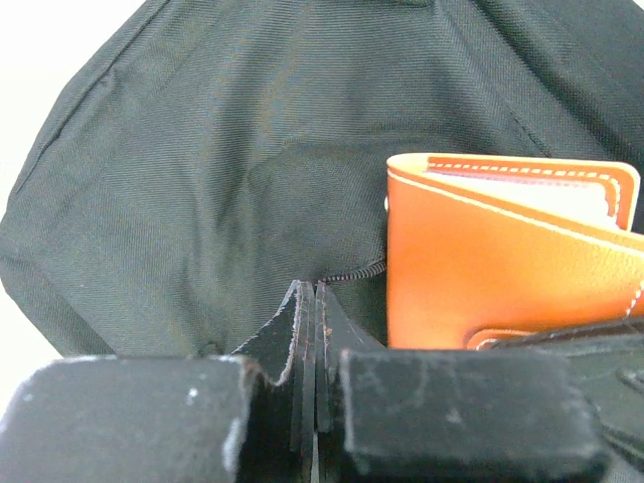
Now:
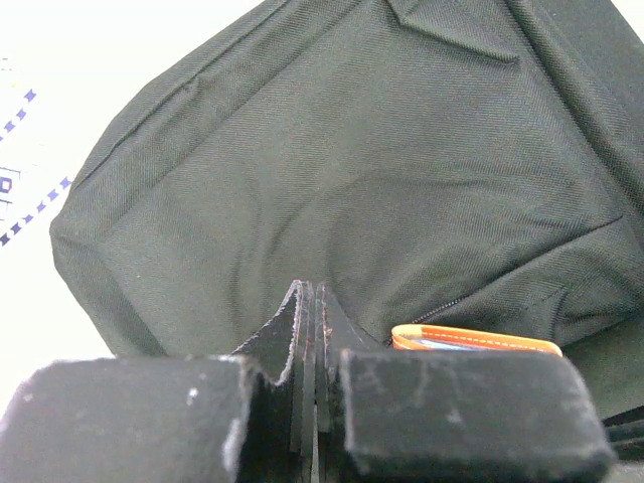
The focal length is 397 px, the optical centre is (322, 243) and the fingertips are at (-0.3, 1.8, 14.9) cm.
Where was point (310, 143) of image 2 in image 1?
[236, 121]
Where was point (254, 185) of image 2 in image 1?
[186, 175]
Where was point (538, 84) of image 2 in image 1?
[457, 25]
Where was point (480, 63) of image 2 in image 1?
[395, 11]
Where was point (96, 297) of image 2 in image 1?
[45, 313]
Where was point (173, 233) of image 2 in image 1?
[113, 235]
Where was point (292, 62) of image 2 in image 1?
[207, 37]
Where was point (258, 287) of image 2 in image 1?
[209, 281]
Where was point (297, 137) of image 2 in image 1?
[222, 117]
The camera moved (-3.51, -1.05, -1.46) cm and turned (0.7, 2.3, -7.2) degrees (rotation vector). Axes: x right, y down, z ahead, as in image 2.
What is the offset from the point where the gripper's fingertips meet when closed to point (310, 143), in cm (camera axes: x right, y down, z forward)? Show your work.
In image 1: (236, 121)
Lens distortion: small
With the camera's turn undone = (236, 121) rotated by (-0.7, -2.3, 7.2) degrees = (235, 114)
Parallax in x = 235 - 310 = -75 px
Pixels from centre = 235 - 322 = -87 px
Depth = (focal length · move right - pixels from centre · move ahead) / parallax = (397 · (-3.51) - (-87) · (-1.46)) / (-75) = (-1393.47 - 127.02) / (-75) = -1520.49 / (-75) = 20.3 cm
Right of the camera = (x - centre x) · depth / focal length = (310 - 322) · 20.3 / 397 = -0.6 cm
Down from the camera = (y - centre y) · depth / focal length = (143 - 243) · 20.3 / 397 = -5.1 cm
From the fingertips = (right, down, depth) - fingertips = (-0.6, -5.1, 20.3) - (-0.3, 1.8, 14.9) = (-0.3, -6.9, 5.4) cm
If I closed now, would that point be between the fingertips? no
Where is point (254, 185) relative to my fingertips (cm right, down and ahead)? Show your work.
In image 1: (186, 175)
Lens distortion: small
With the camera's turn undone = (186, 175) rotated by (-0.7, -2.3, 7.2) degrees = (178, 161)
Parallax in x = 178 - 254 = -76 px
Pixels from centre = 178 - 322 = -144 px
Depth = (focal length · move right - pixels from centre · move ahead) / parallax = (397 · (-3.51) - (-144) · (-1.46)) / (-76) = (-1393.47 - 210.24) / (-76) = -1603.71 / (-76) = 21.1 cm
Right of the camera = (x - centre x) · depth / focal length = (254 - 322) · 21.1 / 397 = -3.6 cm
Down from the camera = (y - centre y) · depth / focal length = (185 - 243) · 21.1 / 397 = -3.1 cm
From the fingertips = (right, down, depth) - fingertips = (-3.6, -3.1, 21.1) - (-0.3, 1.8, 14.9) = (-3.3, -4.9, 6.2) cm
If I closed now, would that point be between the fingertips? no
